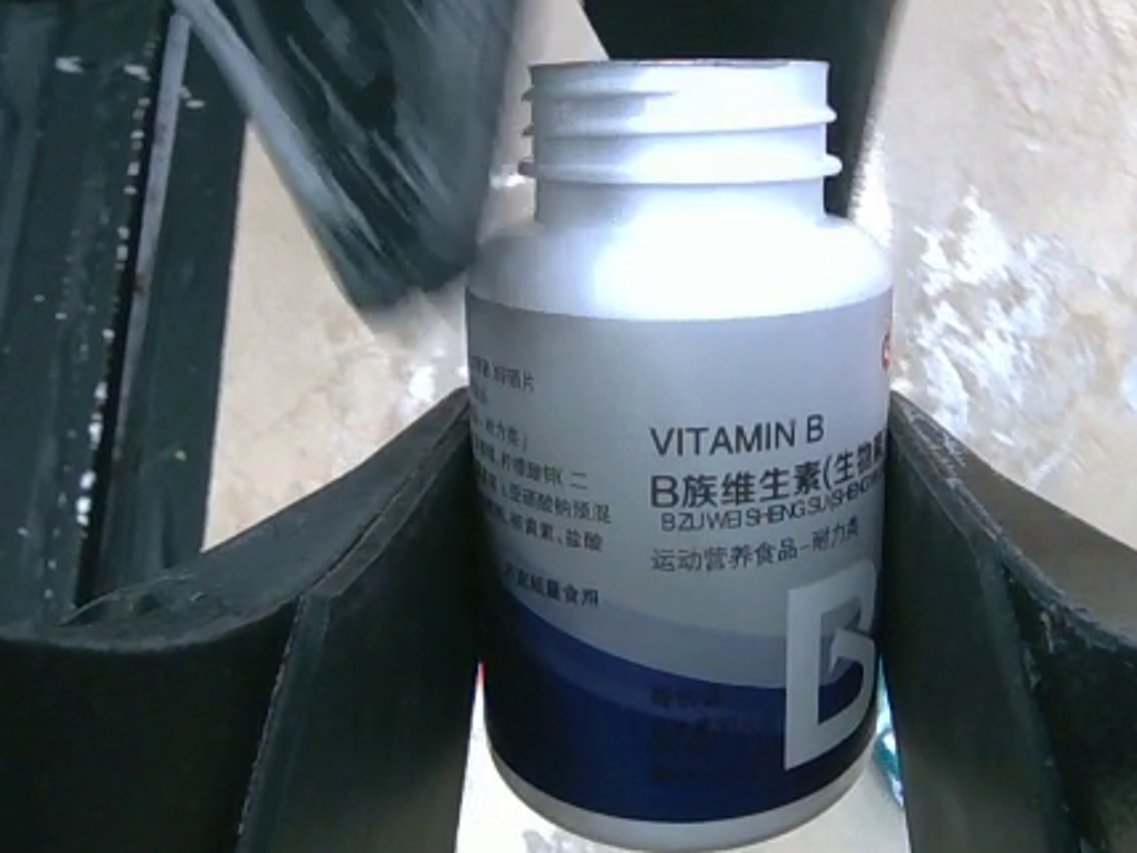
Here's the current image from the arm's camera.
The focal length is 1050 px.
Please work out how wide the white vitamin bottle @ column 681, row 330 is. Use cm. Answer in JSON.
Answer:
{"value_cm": 4.5}
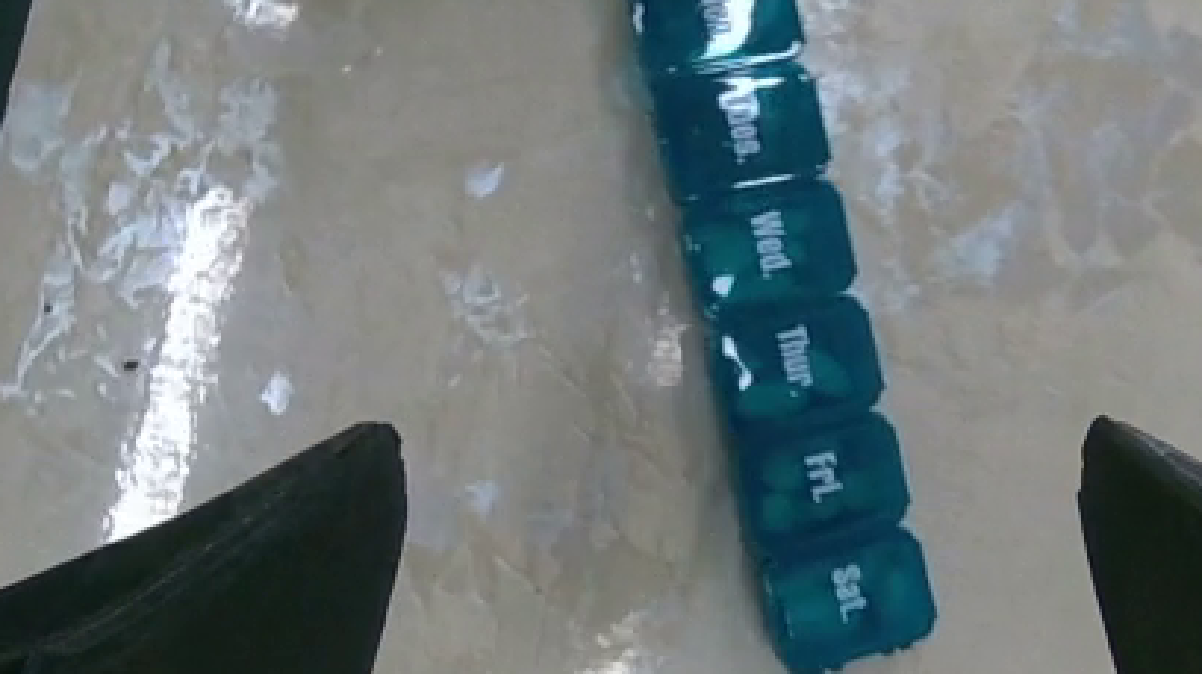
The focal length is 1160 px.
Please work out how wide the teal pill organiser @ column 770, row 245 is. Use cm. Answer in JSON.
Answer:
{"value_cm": 2.7}
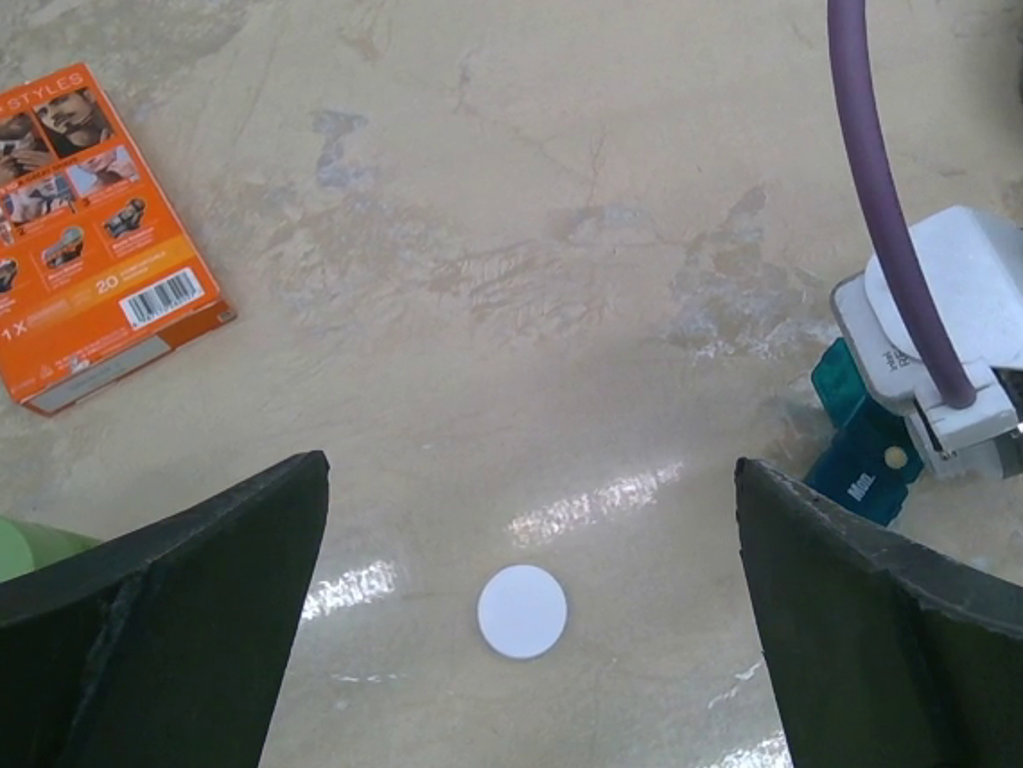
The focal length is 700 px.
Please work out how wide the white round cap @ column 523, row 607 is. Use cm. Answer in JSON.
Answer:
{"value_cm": 3.9}
